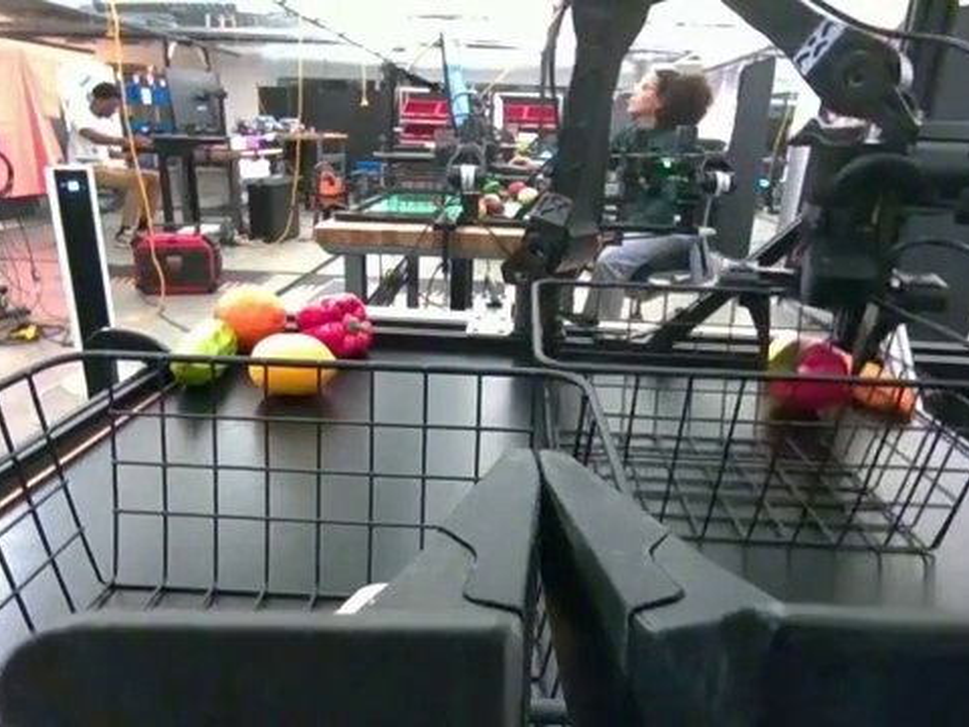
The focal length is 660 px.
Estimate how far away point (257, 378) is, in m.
0.646
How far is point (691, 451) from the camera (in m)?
0.537
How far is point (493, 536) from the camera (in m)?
0.074
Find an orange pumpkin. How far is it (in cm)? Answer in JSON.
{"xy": [251, 309], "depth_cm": 72.2}
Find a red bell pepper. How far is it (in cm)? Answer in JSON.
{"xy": [332, 322], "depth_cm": 73.9}
